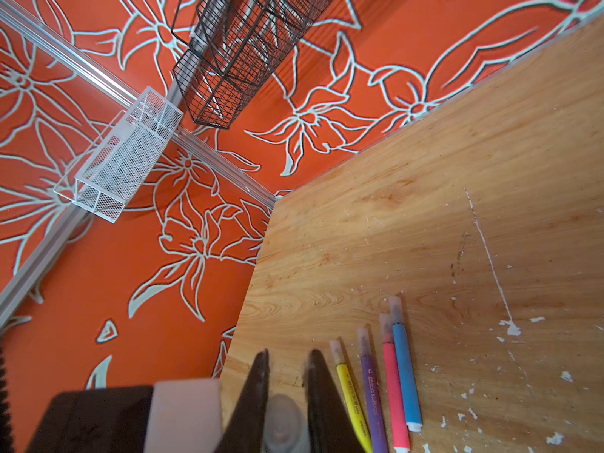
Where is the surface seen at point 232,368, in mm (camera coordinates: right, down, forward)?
(-158, 298, 572)

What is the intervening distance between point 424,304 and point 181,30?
0.617 meters

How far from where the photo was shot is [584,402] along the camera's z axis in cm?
20.7

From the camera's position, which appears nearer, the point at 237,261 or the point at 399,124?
the point at 399,124

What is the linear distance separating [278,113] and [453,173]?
39.7 cm

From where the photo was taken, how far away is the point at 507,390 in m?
0.239

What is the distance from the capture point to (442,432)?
10.15 inches

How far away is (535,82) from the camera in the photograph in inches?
13.90

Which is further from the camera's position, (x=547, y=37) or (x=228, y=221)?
(x=228, y=221)

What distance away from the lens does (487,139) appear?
1.210ft

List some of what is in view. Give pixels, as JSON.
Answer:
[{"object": "clear cap", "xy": [283, 416]}]

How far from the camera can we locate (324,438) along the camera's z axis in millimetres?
61

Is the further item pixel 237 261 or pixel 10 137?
pixel 237 261

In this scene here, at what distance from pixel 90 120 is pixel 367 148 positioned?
659 mm

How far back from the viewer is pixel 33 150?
495mm

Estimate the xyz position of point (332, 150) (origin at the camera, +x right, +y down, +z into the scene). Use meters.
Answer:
(0.075, -0.184, 0.650)

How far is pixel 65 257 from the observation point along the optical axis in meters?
0.493

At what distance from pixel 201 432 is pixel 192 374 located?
2.105 feet
